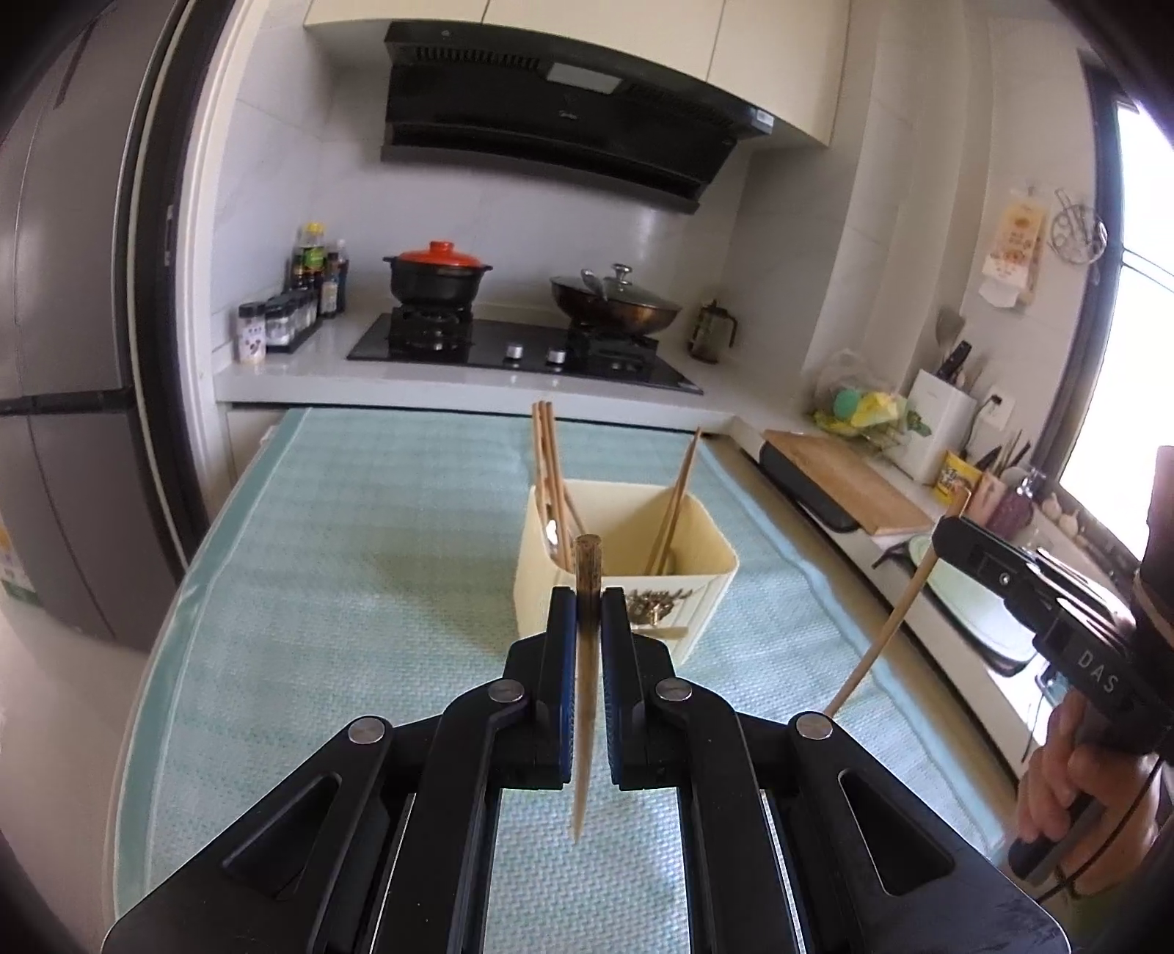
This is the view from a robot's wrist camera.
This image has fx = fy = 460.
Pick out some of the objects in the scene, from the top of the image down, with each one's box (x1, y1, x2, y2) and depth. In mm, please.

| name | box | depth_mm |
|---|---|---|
| black pot with red lid | [384, 241, 492, 310] | 843 |
| spice jar | [265, 294, 297, 347] | 690 |
| spice jar | [236, 302, 267, 365] | 628 |
| black gas stove | [348, 306, 702, 394] | 878 |
| white knife block | [886, 370, 977, 484] | 776 |
| wooden cutting board | [764, 431, 933, 536] | 711 |
| yellow container | [933, 451, 982, 503] | 789 |
| yellow container | [514, 480, 739, 666] | 343 |

